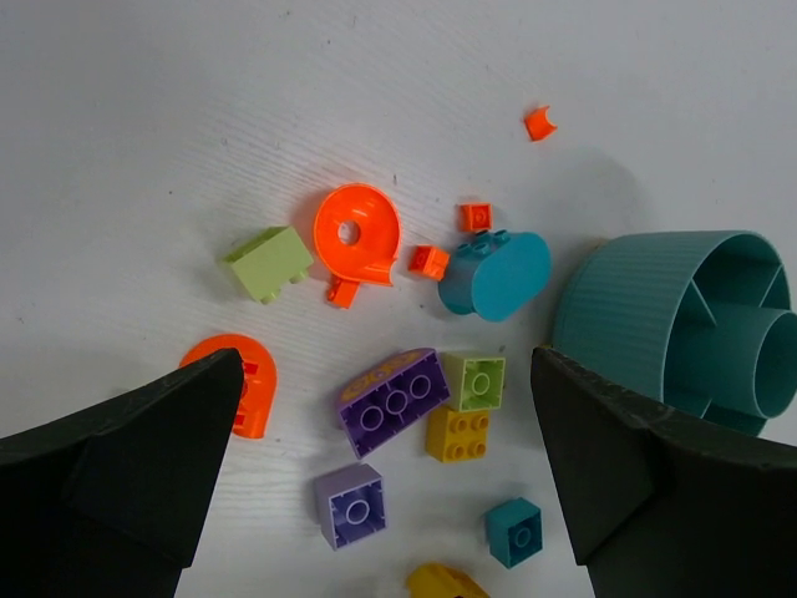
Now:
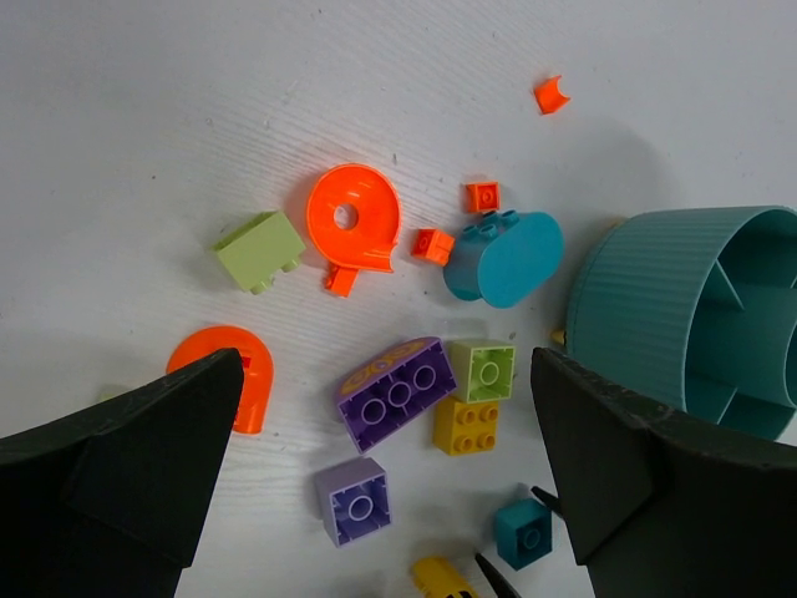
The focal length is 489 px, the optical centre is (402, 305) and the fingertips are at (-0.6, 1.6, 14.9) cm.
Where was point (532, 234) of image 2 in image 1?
[522, 252]
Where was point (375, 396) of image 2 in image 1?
[373, 404]
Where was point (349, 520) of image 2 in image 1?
[346, 523]
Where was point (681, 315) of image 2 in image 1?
[660, 330]
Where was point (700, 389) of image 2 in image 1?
[677, 400]
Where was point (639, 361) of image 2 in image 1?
[621, 373]
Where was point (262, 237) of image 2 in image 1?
[273, 250]
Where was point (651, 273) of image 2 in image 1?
[632, 291]
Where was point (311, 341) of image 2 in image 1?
[314, 351]
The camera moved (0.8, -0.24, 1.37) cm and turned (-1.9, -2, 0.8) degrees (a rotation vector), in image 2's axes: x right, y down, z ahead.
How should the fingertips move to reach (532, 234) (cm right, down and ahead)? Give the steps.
Match in image 1: (522, 252)
Lens distortion: small
Corrected for the turn = (522, 252) rotated by (1.9, 2, -0.8) degrees = (540, 233)
Parallax in x = 540 − 532 = 8 px, too small to triangulate
Estimated depth ≈ 26.1 cm
Right of the camera = (x − centre x) × depth ÷ focal length = (532 − 402) × 26.1 ÷ 489 = 6.9 cm
Down from the camera = (y − centre y) × depth ÷ focal length = (234 − 305) × 26.1 ÷ 489 = -3.8 cm
From the fingertips = (right, down, depth) − fingertips = (6.9, -3.8, 26.1) − (-0.6, 1.6, 14.9) = (7.5, -5.4, 11.2) cm
Between the fingers? no
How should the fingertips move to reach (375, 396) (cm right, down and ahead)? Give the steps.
Match in image 1: (373, 404)
Lens distortion: small
Corrected for the turn = (373, 404) rotated by (1.9, 2, -0.8) degrees = (391, 387)
Parallax in x = 391 − 375 = 16 px
Pixels from centre = 391 − 402 = -11 px
Depth = (focal length × move right − pixels from centre × move ahead) ÷ parallax = (489 × 0.8 − (-11) × 1.37) ÷ 16 = (391.2 − (-15.07)) ÷ 16 = 406.27 ÷ 16 = 25.4 cm
Right of the camera = (x − centre x) × depth ÷ focal length = (375 − 402) × 25.4 ÷ 489 = -1.4 cm
Down from the camera = (y − centre y) × depth ÷ focal length = (396 − 305) × 25.4 ÷ 489 = 4.7 cm
From the fingertips = (right, down, depth) − fingertips = (-1.4, 4.7, 25.4) − (-0.6, 1.6, 14.9) = (-0.8, 3.1, 10.5) cm
Between the fingers? no
